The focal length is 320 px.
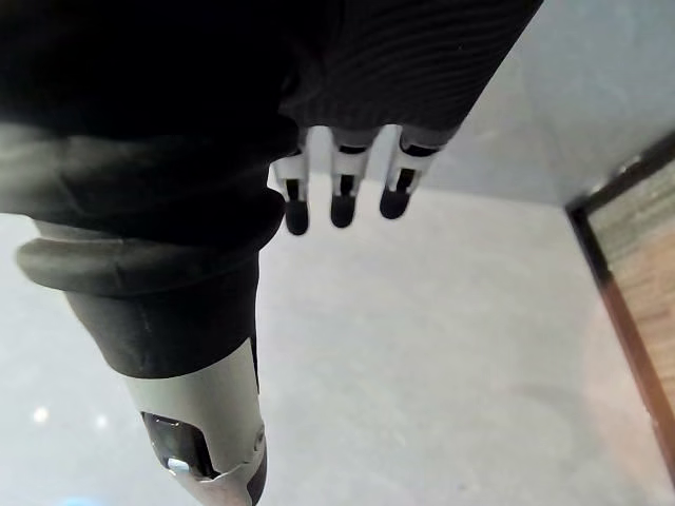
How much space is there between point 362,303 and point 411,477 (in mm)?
264

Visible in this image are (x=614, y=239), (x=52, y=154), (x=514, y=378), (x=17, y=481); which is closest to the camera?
(x=52, y=154)

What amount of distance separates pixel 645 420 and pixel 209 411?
0.80 metres

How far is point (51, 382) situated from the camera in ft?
1.42

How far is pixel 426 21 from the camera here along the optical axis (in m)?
0.06

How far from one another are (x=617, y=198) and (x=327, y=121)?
2.958 ft

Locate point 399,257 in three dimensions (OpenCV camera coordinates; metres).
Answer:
(0.133, -0.015, 0.605)

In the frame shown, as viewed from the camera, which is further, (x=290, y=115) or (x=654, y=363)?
(x=654, y=363)

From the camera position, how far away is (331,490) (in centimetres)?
43.5

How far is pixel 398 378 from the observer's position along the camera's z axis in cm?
51.1

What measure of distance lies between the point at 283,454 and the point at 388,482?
15.4cm

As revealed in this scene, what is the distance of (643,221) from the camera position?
674 millimetres

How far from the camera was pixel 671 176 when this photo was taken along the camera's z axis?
62.3 centimetres

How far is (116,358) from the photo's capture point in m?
0.06

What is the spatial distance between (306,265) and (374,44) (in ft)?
1.66

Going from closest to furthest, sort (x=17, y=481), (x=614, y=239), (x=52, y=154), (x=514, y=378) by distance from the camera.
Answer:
(x=52, y=154) < (x=17, y=481) < (x=514, y=378) < (x=614, y=239)

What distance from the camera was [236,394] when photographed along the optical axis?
74 millimetres

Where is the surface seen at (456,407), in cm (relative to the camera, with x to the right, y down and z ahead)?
(20.2, 22.6, 50.8)

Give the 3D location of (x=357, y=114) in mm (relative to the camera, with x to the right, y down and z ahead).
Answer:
(8, -43, 90)

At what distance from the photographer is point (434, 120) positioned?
0.311ft

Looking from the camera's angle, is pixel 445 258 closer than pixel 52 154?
No

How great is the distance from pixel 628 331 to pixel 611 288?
92mm

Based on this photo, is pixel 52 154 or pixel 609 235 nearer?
pixel 52 154
